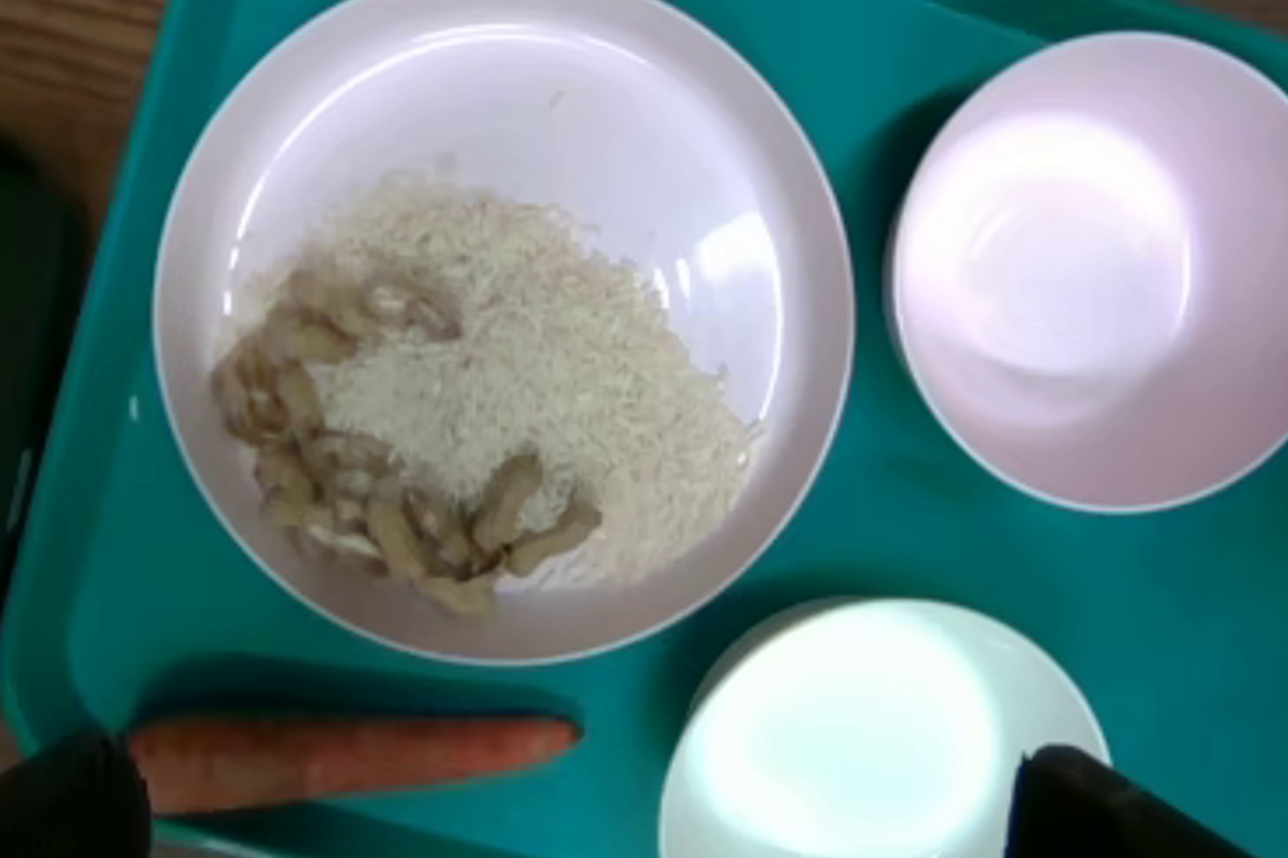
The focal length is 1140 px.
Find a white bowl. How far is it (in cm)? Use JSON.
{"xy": [1125, 225], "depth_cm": 32.3}
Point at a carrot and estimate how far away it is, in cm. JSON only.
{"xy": [222, 765], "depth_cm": 30.0}
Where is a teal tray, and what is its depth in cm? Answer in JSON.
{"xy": [1265, 618], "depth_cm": 33.9}
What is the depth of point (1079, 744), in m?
0.297
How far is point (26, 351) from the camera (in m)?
0.312
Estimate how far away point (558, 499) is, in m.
0.311
